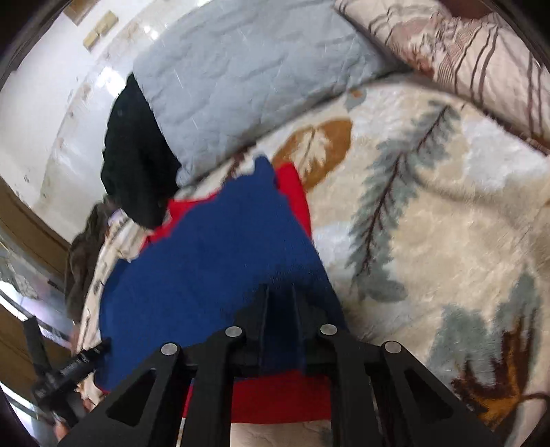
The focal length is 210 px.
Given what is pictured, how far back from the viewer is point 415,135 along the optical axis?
0.481 feet

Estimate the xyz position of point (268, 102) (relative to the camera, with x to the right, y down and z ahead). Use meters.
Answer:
(-0.016, -0.201, 0.275)

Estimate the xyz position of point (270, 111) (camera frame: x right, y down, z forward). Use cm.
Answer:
(-1.3, -18.9, 28.4)

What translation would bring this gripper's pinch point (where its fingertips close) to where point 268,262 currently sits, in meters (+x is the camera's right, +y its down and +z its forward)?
(-0.008, -0.019, 0.010)

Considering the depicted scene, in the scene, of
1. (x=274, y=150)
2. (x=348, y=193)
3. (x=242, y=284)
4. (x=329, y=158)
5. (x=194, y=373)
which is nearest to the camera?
(x=194, y=373)

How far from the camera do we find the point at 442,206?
0.107 m

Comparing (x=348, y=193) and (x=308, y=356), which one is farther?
(x=348, y=193)

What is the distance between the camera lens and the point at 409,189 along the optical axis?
13.1cm

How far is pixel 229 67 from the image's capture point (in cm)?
25.5

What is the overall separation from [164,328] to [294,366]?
12.2 cm

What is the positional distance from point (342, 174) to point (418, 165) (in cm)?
7.0

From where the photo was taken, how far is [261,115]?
0.287 m

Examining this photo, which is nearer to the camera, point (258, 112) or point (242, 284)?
point (242, 284)

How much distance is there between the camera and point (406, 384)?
1.79 inches

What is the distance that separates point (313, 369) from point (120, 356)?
0.249m

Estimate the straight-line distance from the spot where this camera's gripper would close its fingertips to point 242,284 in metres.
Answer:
0.028

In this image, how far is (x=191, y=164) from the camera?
1.074 feet

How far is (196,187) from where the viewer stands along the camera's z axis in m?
0.360

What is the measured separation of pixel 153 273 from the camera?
198mm

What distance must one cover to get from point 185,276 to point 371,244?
0.152 meters

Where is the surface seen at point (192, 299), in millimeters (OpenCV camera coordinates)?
(-69, 51, 155)

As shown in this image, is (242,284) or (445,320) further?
(242,284)

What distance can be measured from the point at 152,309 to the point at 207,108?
0.295 meters

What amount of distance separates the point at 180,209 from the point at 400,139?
0.270 m

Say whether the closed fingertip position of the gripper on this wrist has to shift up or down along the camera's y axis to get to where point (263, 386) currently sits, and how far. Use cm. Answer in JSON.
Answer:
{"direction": "down", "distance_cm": 4.9}

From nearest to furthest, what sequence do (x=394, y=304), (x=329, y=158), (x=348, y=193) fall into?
(x=394, y=304) → (x=348, y=193) → (x=329, y=158)

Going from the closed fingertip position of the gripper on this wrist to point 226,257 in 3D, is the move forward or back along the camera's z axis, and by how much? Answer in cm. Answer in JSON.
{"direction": "forward", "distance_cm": 3.4}
